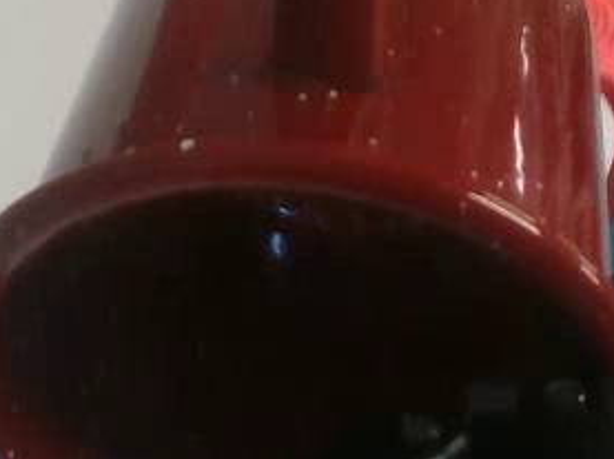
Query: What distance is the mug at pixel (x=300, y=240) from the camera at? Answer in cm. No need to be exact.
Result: Roughly 22 centimeters.
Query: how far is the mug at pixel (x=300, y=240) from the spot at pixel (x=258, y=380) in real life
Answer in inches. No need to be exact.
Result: Somewhere around 1 inch.
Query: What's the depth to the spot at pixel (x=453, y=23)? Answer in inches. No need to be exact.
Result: Close to 6 inches.
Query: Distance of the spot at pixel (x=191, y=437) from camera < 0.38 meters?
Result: Yep.
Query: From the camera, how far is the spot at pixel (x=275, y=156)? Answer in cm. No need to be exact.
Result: Close to 14 centimeters.
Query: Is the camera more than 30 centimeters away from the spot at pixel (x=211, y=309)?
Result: Nope.
